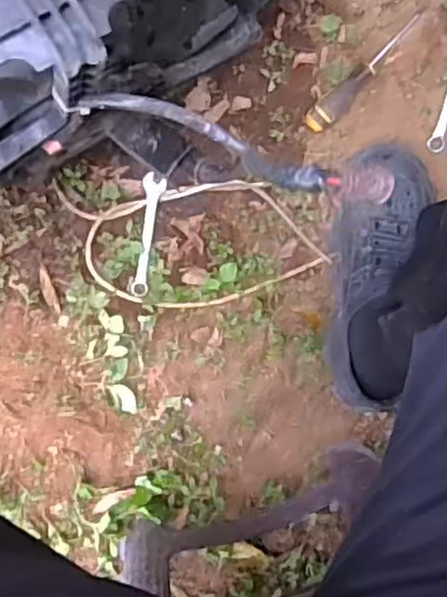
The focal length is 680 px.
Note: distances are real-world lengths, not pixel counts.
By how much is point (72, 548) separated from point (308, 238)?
456 millimetres

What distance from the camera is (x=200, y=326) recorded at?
800 mm

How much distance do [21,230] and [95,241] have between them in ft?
0.278

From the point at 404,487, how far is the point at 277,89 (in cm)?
48.6

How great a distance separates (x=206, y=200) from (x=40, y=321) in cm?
23.8

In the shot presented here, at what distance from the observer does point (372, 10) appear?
0.756 m

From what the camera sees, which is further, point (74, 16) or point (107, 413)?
point (107, 413)

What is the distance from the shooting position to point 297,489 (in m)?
0.831

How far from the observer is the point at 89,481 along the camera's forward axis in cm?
81.6

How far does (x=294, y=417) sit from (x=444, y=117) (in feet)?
1.302

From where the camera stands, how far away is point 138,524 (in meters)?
0.823

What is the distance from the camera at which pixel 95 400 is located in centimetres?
81.0

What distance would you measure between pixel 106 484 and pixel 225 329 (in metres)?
0.230

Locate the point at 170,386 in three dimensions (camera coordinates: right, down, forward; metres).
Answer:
(-0.062, 0.103, 0.808)

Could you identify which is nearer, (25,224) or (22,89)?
(22,89)

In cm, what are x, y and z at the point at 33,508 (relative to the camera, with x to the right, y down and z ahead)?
(-22.1, 24.4, 81.5)

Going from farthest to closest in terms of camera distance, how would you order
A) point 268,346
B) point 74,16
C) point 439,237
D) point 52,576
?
1. point 268,346
2. point 439,237
3. point 52,576
4. point 74,16

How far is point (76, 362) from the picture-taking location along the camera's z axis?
804mm

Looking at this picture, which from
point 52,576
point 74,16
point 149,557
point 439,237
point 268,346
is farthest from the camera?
point 268,346

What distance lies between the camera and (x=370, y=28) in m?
0.760

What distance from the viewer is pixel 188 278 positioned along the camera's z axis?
78.2cm

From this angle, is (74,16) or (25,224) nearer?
(74,16)

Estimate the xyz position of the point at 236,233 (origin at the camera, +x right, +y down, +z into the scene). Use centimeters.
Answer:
(1.5, -7.6, 78.5)
